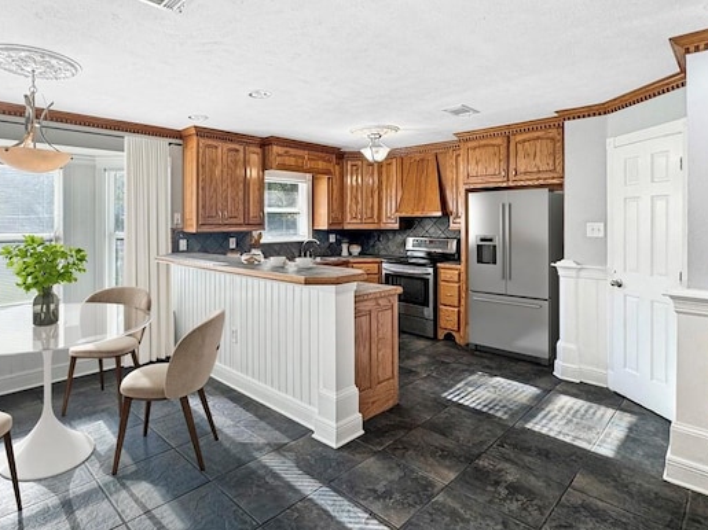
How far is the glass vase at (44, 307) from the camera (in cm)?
260.7
